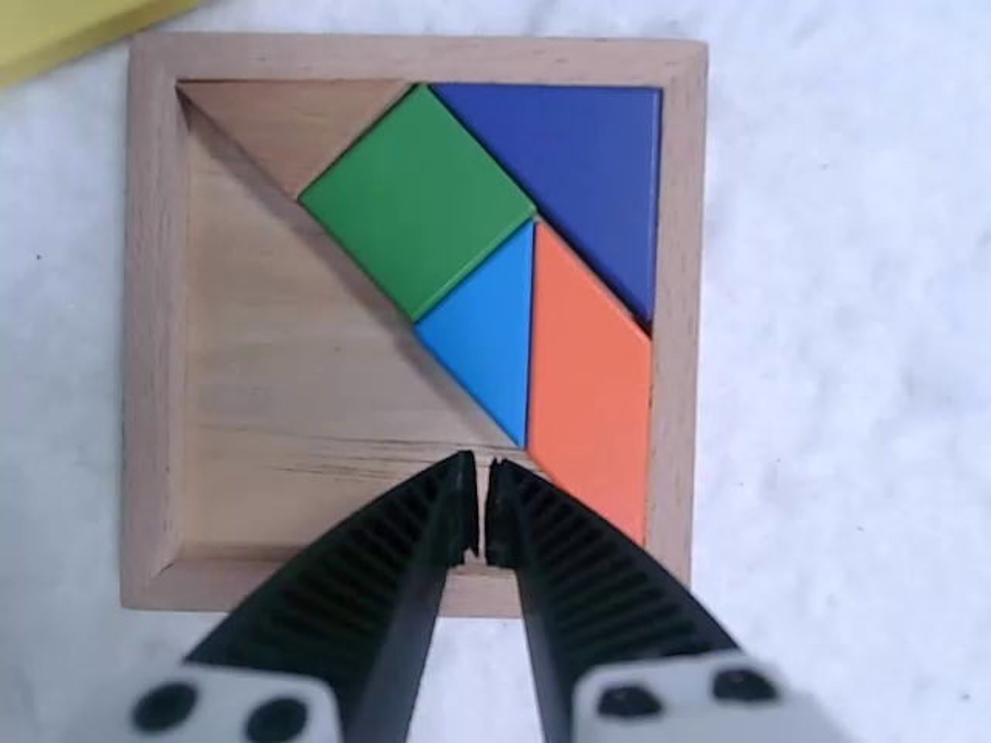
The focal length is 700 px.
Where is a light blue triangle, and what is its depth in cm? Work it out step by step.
Position in the image: (483, 332)
Opposite edges: (415, 330), (530, 334)
Apparent size = sqrt((530 - 415)^2 + (334 - 330)^2) = 115 px
Physical size ≈ 2.3 cm
Depth = focal length * physical size / apparent size = 700 * 2.3 / 115 = 14.0 cm
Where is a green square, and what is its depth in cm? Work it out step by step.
Position in the image: (420, 200)
Opposite edges: (359, 140), (475, 264)
Apparent size = sqrt((475 - 359)^2 + (264 - 140)^2) = 170 px
Physical size ≈ 3.4 cm
Depth = focal length * physical size / apparent size = 700 * 3.4 / 170 = 14.0 cm
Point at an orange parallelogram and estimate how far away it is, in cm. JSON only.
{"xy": [592, 380], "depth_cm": 14.2}
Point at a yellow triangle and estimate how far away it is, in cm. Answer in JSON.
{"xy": [62, 28], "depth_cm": 14.2}
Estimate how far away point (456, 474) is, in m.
0.122
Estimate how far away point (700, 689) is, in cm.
7.5
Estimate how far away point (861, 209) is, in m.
0.151
